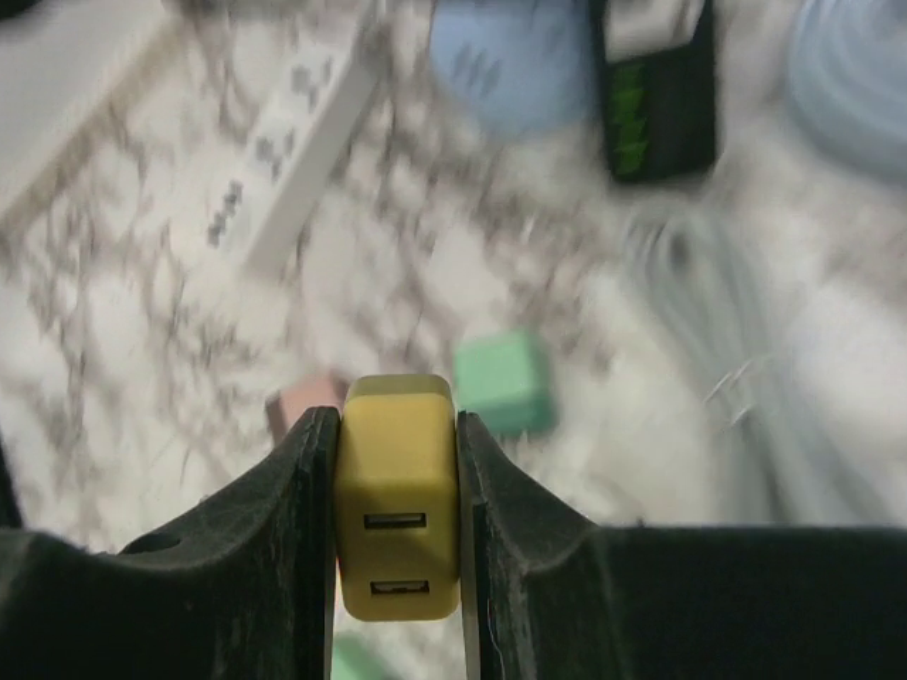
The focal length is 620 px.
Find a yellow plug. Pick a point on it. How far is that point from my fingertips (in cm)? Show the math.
Where the fingertips would meet: at (399, 422), depth ≈ 14.9 cm
Yellow plug: at (394, 463), depth ≈ 12.2 cm
Ahead = object depth - fingertip depth = 12.2 - 14.9 = -2.7 cm
Right of the fingertips ≈ 0.0 cm
Down from the fingertips ≈ 0.5 cm
Total distance = √(ahead² + right² + down²) = √((-2.7)² + 0.0² + 0.5²) = 2.7 cm
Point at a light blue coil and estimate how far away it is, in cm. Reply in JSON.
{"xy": [900, 95], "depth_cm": 22.3}
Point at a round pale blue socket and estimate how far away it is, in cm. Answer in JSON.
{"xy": [512, 60], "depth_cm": 32.2}
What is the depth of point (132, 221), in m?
0.479
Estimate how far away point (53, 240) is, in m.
0.521
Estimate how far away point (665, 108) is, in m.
0.243
